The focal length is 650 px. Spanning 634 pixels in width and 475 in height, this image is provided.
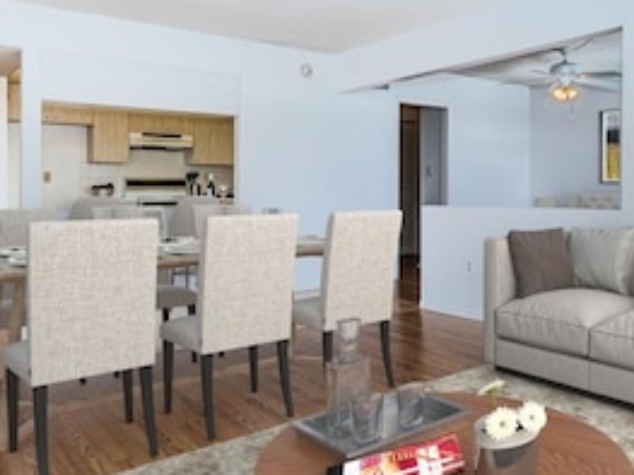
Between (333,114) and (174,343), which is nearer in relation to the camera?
(174,343)

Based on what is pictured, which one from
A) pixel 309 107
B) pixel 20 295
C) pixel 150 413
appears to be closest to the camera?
pixel 150 413

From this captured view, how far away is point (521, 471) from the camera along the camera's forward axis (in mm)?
1593

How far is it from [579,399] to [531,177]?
209 inches

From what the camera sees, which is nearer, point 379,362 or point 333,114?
point 379,362

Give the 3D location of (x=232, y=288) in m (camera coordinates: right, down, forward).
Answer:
(-0.39, 0.24, 3.10)

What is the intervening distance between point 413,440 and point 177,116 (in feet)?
18.3

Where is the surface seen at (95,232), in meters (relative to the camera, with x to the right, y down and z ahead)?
(-0.86, -0.02, 2.61)

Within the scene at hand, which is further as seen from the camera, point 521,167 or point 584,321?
point 521,167

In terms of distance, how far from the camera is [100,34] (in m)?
5.61

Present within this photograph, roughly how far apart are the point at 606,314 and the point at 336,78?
440 centimetres

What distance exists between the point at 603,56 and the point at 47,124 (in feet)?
18.2

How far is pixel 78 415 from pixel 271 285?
3.82 feet

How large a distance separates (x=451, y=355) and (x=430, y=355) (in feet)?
0.47

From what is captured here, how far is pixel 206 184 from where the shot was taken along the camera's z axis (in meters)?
7.44

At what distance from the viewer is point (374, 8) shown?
16.9 ft

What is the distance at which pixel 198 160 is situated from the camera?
23.2 ft

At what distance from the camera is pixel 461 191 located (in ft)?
24.5

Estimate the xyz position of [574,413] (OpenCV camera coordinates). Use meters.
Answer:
(1.26, 0.85, 3.06)

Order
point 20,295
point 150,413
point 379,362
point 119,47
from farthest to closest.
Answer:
point 119,47 > point 379,362 > point 20,295 > point 150,413

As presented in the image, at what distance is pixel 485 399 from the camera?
2.25 meters

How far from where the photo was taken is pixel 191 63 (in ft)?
20.0

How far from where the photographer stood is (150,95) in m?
5.90
